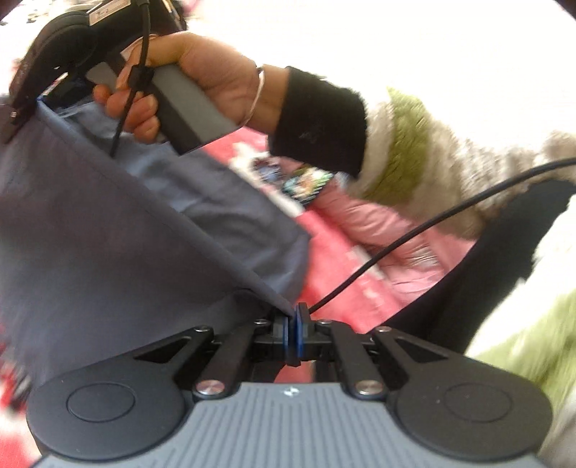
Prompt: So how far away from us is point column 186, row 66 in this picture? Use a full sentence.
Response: From the lens, point column 186, row 66 is about 149 millimeters away.

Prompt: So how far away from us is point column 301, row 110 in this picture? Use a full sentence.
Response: From the lens, point column 301, row 110 is about 198 millimeters away.

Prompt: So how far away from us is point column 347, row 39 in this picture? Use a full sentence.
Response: From the lens, point column 347, row 39 is about 1096 millimeters away.

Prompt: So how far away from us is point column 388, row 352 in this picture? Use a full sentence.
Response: From the lens, point column 388, row 352 is about 76 millimeters away.

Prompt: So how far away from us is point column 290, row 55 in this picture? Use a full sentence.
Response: From the lens, point column 290, row 55 is about 1209 millimeters away.

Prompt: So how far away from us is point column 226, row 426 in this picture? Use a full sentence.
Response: From the lens, point column 226, row 426 is about 48 millimeters away.

